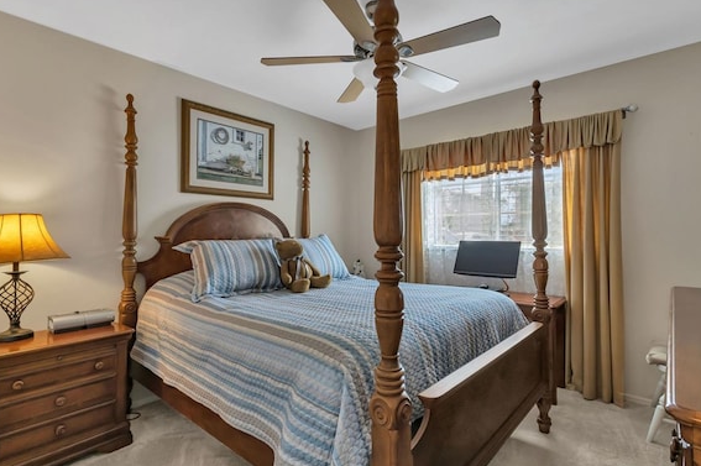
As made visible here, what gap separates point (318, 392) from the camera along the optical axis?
1244 mm

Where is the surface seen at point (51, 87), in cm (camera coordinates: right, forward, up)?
(-189, 235, 92)

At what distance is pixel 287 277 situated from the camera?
268 centimetres

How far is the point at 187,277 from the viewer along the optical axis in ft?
8.44

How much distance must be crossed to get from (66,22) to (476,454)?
130 inches

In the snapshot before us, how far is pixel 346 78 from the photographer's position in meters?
3.04

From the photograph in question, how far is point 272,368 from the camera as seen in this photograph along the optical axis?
1.45 m

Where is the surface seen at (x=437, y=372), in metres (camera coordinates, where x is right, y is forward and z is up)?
(0.37, 1.51, -0.59)

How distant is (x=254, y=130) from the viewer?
3418 millimetres

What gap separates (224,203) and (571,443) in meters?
3.03

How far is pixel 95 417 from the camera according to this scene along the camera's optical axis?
2.08 m

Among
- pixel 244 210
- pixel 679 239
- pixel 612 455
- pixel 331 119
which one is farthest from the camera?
pixel 331 119

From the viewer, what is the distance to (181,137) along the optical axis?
2963mm

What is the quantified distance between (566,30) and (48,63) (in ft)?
10.7

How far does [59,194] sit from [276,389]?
2024mm

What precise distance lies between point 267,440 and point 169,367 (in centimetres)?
95

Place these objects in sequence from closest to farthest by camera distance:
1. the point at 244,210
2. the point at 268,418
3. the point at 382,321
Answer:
the point at 382,321 → the point at 268,418 → the point at 244,210

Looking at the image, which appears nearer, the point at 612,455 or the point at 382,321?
the point at 382,321

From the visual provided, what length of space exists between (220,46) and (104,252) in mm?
1637

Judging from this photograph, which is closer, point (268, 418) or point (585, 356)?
point (268, 418)

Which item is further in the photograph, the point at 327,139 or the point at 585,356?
the point at 327,139

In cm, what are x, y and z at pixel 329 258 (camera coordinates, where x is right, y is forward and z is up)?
(-18, 321, -23)

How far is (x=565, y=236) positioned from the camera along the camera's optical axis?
288 cm
